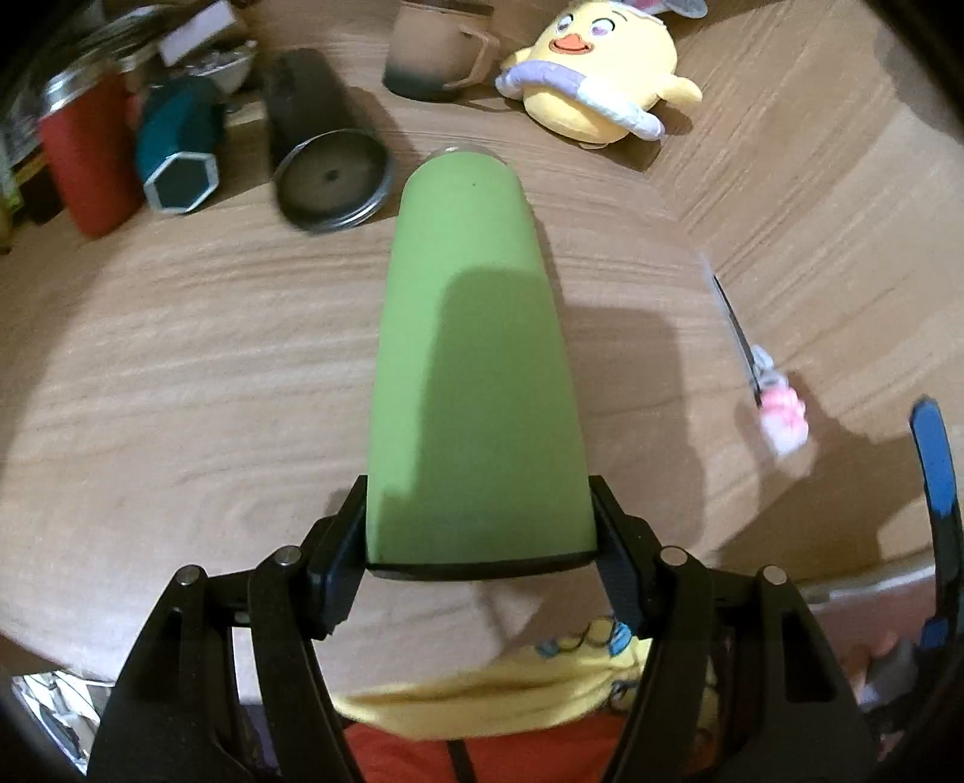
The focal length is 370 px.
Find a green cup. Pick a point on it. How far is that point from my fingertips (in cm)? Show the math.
Where the fingertips would meet: pixel (479, 487), depth ≈ 13.1 cm
Green cup: pixel (475, 361), depth ≈ 9.1 cm
Forward = object depth - fingertip depth = 9.1 - 13.1 = -4.0 cm
Right of the fingertips ≈ -0.1 cm
Down from the fingertips ≈ -4.2 cm
Distance = sqrt(forward^2 + right^2 + down^2) = sqrt((-4.0)^2 + (-0.1)^2 + (-4.2)^2) = 5.8 cm
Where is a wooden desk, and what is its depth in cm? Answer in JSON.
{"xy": [180, 361], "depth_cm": 12.4}
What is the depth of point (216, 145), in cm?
13.8
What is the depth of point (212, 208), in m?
0.161
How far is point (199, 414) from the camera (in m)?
0.119
